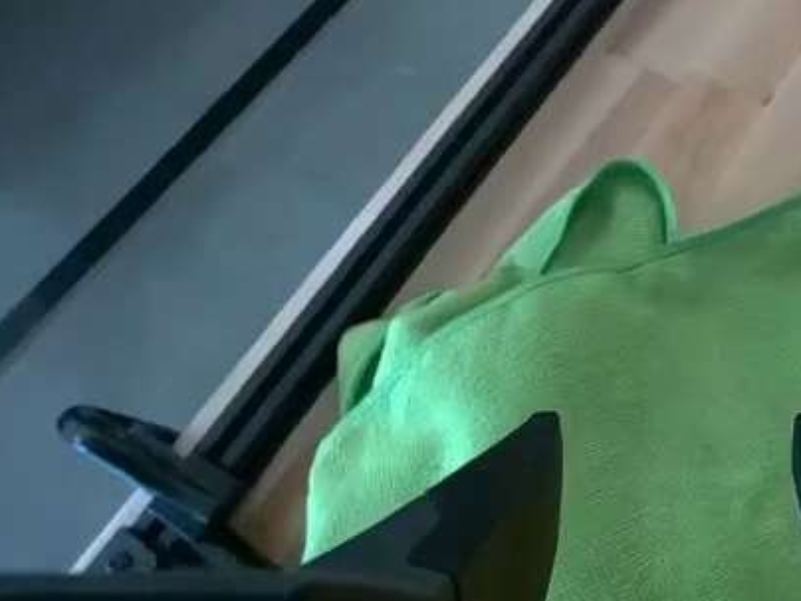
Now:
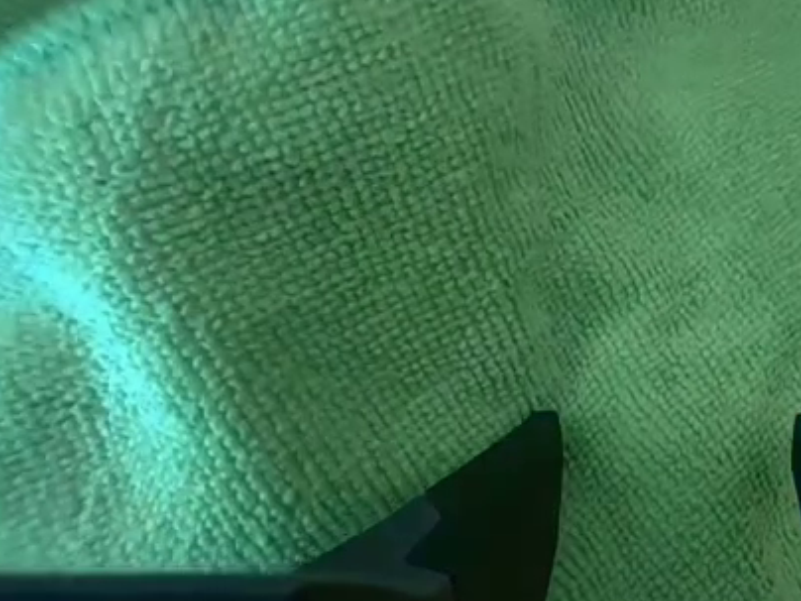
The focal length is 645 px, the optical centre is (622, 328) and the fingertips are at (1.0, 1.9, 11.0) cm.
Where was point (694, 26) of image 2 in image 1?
[726, 319]
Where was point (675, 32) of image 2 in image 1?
[710, 327]
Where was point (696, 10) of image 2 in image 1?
[728, 310]
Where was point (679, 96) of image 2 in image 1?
[711, 358]
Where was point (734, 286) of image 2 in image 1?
[738, 451]
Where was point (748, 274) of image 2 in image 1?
[746, 446]
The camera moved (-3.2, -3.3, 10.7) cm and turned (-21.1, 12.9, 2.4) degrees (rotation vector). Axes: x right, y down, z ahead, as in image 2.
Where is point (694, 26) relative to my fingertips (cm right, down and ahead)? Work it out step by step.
In image 1: (726, 319)
Lens distortion: small
Corrected for the turn = (726, 319) rotated by (21.1, -12.9, -2.4) degrees = (575, 68)
Disparity in x = 575 - 694 = -119 px
Pixels from centre = 575 - 622 = -47 px
Depth = (focal length × move right - pixels from centre × move ahead) / disparity = (645 × (-3.2) - (-47) × 10.7) / (-119) = (-2064 - (-502.9)) / (-119) = -1561.1 / (-119) = 13.1 cm
Right of the camera = (x - centre x) × depth / focal length = (694 - 622) × 13.1 / 645 = 1.5 cm
Down from the camera = (y - centre y) × depth / focal length = (26 - 328) × 13.1 / 645 = -6.1 cm
Offset = (right, down, depth) - fingertips = (1.5, -6.1, 13.1) - (1.0, 1.9, 11.0) = (0.5, -8.0, 2.1) cm
Between the fingers? no
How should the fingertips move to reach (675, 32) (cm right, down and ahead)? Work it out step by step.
In image 1: (710, 327)
Lens distortion: small
Corrected for the turn = (710, 327) rotated by (21.1, -12.9, -2.4) degrees = (558, 77)
Disparity in x = 558 - 675 = -117 px
Pixels from centre = 558 - 622 = -64 px
Depth = (focal length × move right - pixels from centre × move ahead) / disparity = (645 × (-3.2) - (-64) × 10.7) / (-117) = (-2064 - (-684.8)) / (-117) = -1379.2 / (-117) = 11.8 cm
Right of the camera = (x - centre x) × depth / focal length = (675 - 622) × 11.8 / 645 = 1.0 cm
Down from the camera = (y - centre y) × depth / focal length = (32 - 328) × 11.8 / 645 = -5.4 cm
Offset = (right, down, depth) - fingertips = (1.0, -5.4, 11.8) - (1.0, 1.9, 11.0) = (0.0, -7.3, 0.8) cm
Between the fingers? no
